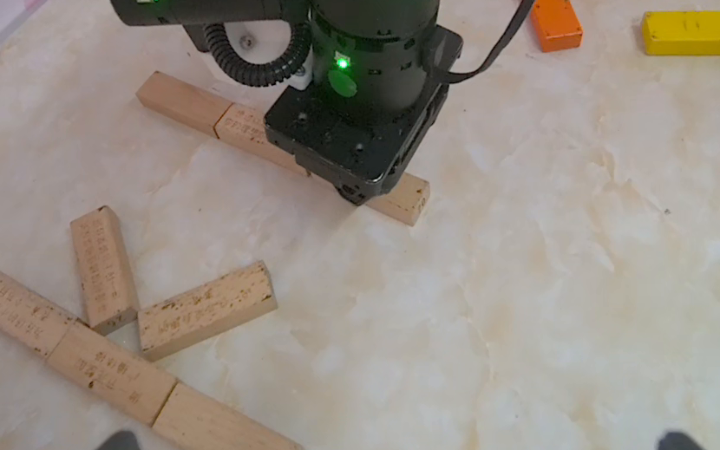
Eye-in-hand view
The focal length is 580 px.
Q1. Verify: pixel (451,318) has smaller depth from the camera than pixel (13,73). (Y/N)
A1. Y

Q2. Verify: pixel (211,162) has smaller depth from the camera than pixel (598,272). (Y/N)
A2. N

Q3. Verify: pixel (427,1) has smaller depth from the camera than pixel (90,50). (Y/N)
A3. Y

Q4. Give me the depth of pixel (528,182). Give it in millimetres. Number only.
A4. 366

